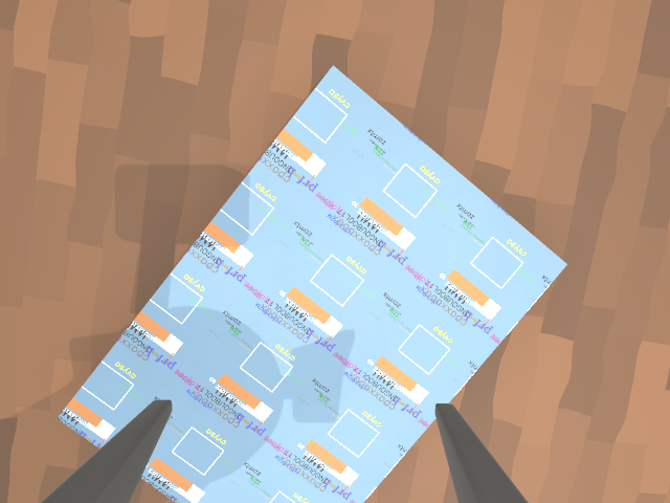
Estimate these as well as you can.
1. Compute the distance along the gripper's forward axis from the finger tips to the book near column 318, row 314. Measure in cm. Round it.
10 centimetres
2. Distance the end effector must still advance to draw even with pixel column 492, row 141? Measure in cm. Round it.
14 centimetres
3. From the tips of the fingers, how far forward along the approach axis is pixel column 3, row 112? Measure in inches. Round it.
5 inches
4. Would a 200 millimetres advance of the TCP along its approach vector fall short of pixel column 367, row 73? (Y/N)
N
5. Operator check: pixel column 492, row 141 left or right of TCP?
right
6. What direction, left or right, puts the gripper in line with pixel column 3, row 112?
left
